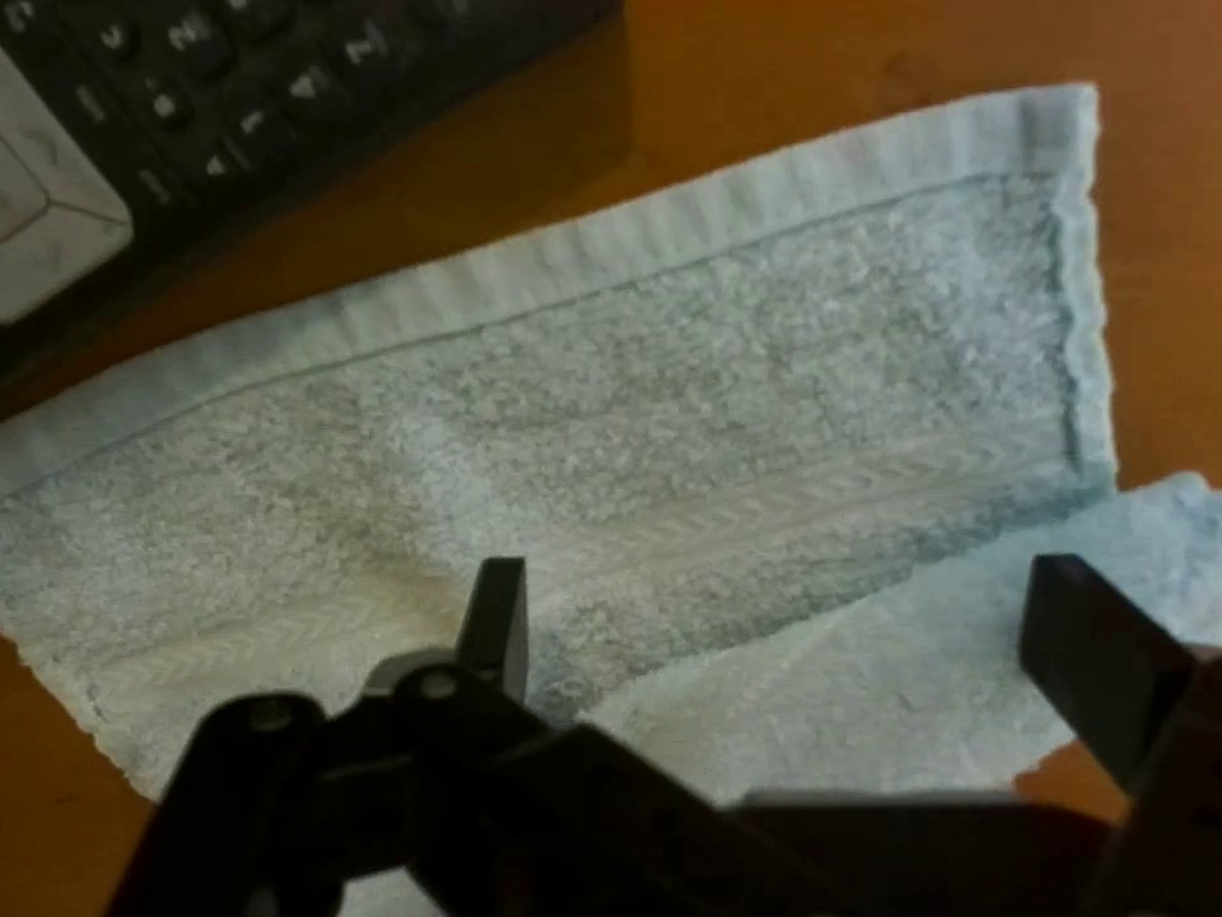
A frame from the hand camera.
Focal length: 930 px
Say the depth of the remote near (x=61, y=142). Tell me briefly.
The remote near (x=61, y=142) is at a depth of 13.4 centimetres.

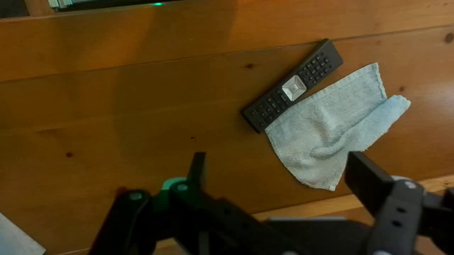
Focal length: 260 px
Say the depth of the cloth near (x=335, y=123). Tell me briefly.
The cloth near (x=335, y=123) is at a depth of 48.8 centimetres.

